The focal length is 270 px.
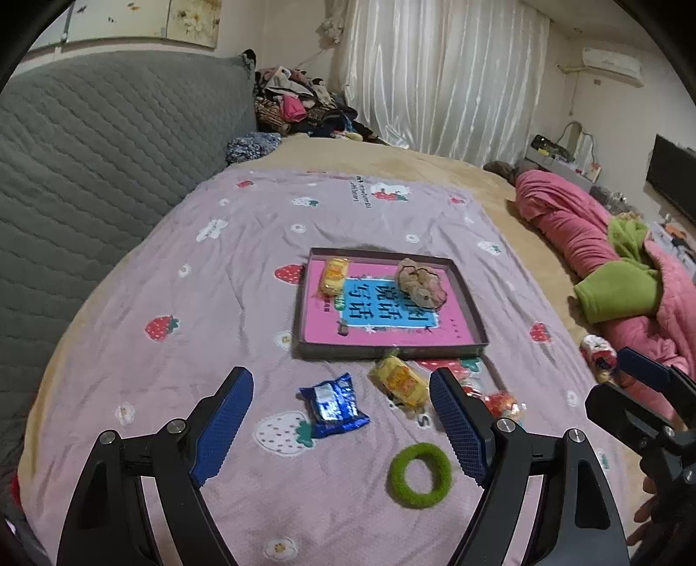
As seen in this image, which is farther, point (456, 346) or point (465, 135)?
point (465, 135)

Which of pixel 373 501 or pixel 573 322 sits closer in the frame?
pixel 373 501

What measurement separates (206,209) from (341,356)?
555 millimetres

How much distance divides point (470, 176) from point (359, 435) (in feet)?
4.634

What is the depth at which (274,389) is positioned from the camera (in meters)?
0.336

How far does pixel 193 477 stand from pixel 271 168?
3.598 feet

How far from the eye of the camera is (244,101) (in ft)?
3.682

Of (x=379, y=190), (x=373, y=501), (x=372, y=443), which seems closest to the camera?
(x=373, y=501)

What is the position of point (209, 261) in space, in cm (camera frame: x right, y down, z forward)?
(-27.5, -7.6, 50.0)

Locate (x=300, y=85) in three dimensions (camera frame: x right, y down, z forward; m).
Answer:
(-0.315, -1.531, 1.472)

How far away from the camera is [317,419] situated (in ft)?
0.991

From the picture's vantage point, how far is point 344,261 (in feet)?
1.666

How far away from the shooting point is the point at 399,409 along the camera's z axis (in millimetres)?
333

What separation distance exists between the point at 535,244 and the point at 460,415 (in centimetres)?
95.2

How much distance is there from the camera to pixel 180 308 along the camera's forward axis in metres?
0.403

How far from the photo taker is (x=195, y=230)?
56.8 centimetres

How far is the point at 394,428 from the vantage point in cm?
30.9

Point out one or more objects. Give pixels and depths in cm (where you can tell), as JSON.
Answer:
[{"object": "yellow snack", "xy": [334, 275], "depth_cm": 47.7}, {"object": "shallow dark tray", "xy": [391, 351], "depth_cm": 37.0}, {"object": "grey quilted backrest", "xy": [109, 153]}, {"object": "green hair ring", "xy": [419, 475]}, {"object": "pink quilt", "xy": [565, 213], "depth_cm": 68.2}, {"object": "yellow packet", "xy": [397, 381], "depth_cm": 34.1}]
